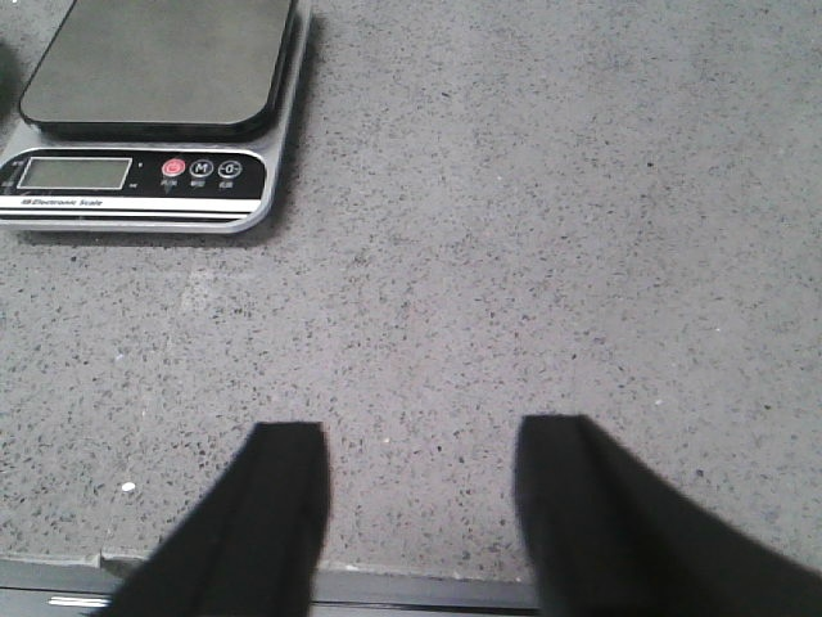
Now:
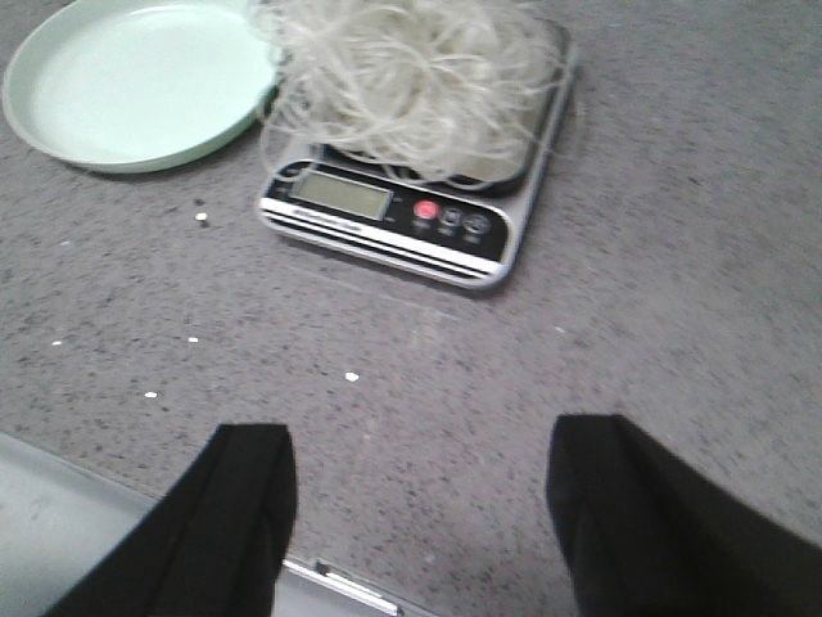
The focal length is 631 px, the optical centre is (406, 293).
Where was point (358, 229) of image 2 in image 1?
[99, 202]
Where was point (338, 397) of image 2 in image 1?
[104, 382]
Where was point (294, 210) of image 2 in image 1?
[23, 200]
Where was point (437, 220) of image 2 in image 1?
[186, 175]
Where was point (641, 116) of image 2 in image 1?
[387, 50]
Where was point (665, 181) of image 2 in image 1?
[419, 100]
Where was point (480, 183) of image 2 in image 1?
[224, 126]
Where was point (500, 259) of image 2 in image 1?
[260, 196]
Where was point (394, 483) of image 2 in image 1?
[180, 449]
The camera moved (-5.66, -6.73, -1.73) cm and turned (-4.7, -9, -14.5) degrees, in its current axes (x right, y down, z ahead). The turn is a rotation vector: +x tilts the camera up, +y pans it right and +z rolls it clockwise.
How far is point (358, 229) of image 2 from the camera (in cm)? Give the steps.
Same point in image 1: (99, 202)
Lens distortion: small
Without the rotation = (99, 202) rotated by (4.7, 9, 14.5) degrees = (245, 96)
Shift in y = 96 − 229 = -133 px
Pixels from centre = 96 − 293 = -197 px
Depth = (focal length × move down − pixels from centre × move ahead) / shift = (631 × (-6.73) − (-197) × (-1.73)) / (-133) = (-4246.63 − 340.81) / (-133) = -4587.44 / (-133) = 34.5 cm
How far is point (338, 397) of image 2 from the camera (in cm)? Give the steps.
Same point in image 1: (104, 382)
Lens distortion: small
Without the rotation = (104, 382) rotated by (4.7, 9, 14.5) degrees = (213, 265)
Shift in y = 265 − 397 = -132 px
Pixels from centre = 265 − 293 = -28 px
Depth = (focal length × move down − pixels from centre × move ahead) / shift = (631 × (-6.73) − (-28) × (-1.73)) / (-132) = (-4246.63 − 48.44) / (-132) = -4295.07 / (-132) = 32.5 cm
